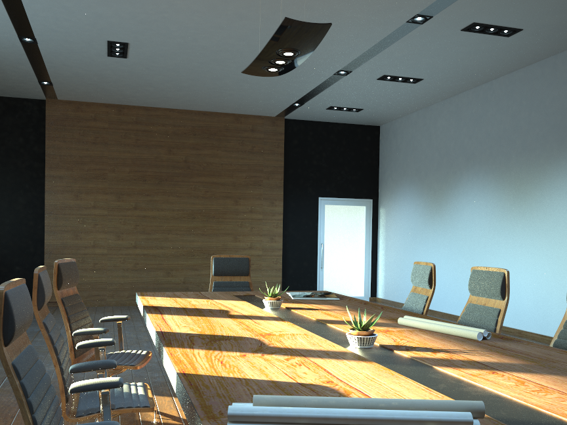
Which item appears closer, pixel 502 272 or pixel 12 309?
pixel 12 309

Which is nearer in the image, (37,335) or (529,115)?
(37,335)

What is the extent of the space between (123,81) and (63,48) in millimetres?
1583

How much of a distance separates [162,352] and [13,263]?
344 inches

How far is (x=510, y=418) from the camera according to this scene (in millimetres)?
1605

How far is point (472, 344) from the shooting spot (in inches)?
109

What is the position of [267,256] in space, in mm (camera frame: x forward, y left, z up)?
(11485, 319, -880)

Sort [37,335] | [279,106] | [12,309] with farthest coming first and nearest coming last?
[279,106] → [37,335] → [12,309]

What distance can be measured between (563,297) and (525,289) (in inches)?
26.8

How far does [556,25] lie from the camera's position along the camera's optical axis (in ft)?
21.8

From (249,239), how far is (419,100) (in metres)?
4.07

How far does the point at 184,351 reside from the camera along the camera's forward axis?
8.07 feet

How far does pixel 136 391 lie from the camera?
3.17 meters

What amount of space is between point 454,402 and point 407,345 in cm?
127

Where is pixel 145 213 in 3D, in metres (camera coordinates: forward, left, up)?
(10.84, 2.58, -0.02)

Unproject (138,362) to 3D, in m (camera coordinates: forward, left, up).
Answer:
(3.95, 1.00, -1.03)

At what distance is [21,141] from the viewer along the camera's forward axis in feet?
34.0

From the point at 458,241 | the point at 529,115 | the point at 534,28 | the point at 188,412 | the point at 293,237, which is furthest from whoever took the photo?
the point at 293,237

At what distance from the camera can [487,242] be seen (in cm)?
876

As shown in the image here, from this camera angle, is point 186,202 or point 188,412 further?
point 186,202

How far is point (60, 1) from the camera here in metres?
6.17

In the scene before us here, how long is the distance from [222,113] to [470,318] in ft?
26.9

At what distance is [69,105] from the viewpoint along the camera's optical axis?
10538 millimetres
